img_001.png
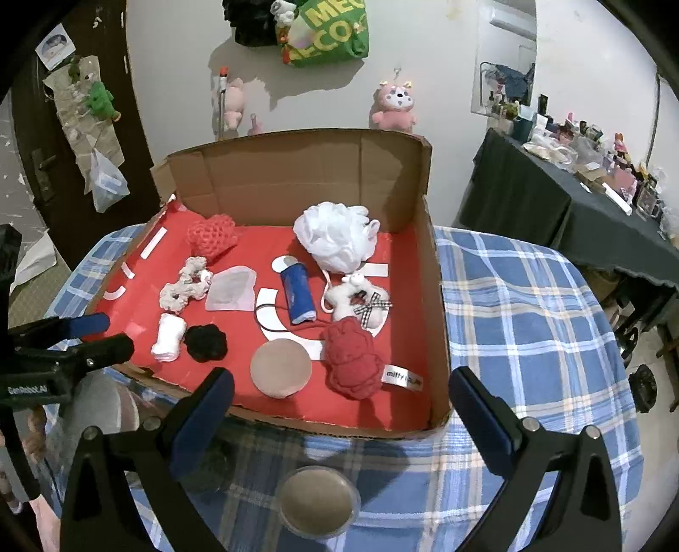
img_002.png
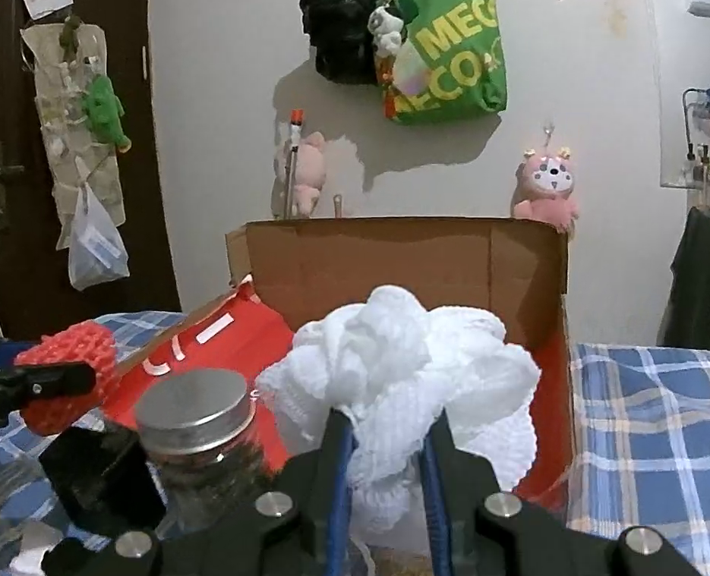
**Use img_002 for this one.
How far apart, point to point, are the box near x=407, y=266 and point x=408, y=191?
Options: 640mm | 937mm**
937mm

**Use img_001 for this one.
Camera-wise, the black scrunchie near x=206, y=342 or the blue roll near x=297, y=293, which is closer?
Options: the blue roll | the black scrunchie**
the black scrunchie

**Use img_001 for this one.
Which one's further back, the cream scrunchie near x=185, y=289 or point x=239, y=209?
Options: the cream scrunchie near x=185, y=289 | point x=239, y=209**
point x=239, y=209

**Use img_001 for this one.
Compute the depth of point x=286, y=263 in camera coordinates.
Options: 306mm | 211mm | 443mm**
306mm

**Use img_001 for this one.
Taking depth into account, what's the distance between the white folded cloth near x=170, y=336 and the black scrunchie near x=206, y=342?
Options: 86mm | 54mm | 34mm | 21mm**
54mm

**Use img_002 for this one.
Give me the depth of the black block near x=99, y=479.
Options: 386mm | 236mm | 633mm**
236mm

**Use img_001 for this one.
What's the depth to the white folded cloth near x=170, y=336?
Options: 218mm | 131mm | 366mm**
218mm

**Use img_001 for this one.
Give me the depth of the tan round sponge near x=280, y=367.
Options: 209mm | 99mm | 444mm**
209mm

